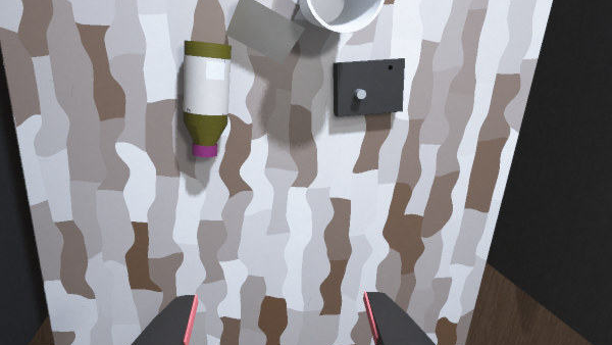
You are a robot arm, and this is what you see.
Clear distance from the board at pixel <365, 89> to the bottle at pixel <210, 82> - 12.8 cm
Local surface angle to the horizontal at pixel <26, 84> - 0 deg
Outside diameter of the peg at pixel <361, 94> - 1.1 cm
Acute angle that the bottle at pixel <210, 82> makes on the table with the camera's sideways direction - 83 deg
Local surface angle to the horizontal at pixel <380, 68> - 0 deg
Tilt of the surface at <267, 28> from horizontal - 49 deg
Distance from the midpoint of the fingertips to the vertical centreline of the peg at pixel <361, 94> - 15.6 cm
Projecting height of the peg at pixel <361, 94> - 1.2 cm
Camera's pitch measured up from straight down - 20 deg
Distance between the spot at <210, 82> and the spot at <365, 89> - 19.3 cm
